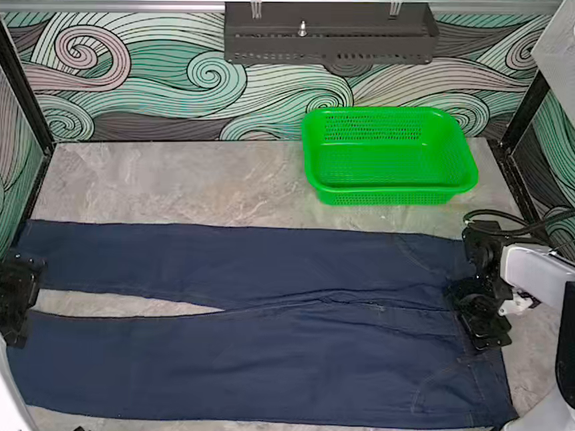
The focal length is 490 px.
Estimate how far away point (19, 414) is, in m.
0.431
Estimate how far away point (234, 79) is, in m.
1.156
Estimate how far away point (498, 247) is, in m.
0.696
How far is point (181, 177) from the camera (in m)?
1.185
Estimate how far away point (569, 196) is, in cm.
106.2
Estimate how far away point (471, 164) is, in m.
1.061
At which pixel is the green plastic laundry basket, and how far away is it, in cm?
(352, 156), 122.0 cm
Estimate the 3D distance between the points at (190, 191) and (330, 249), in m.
0.355
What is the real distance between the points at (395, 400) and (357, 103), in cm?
69.2
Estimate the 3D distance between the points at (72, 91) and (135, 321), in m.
0.588
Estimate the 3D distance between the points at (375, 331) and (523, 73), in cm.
72.8
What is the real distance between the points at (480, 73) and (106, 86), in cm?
89.2
